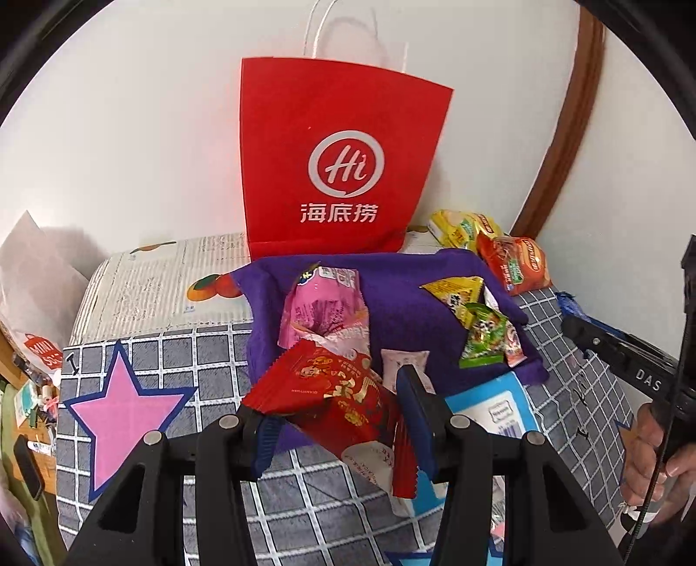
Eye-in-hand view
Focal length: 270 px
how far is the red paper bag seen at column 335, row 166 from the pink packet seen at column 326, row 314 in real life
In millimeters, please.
158 millimeters
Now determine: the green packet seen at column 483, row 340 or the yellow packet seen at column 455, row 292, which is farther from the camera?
the yellow packet
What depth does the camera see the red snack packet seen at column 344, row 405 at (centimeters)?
9.2 centimeters
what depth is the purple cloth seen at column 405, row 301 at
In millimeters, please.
350 millimeters
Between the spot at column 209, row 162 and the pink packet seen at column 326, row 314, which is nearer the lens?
the pink packet seen at column 326, row 314
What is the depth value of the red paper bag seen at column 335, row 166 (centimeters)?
26.1 centimeters
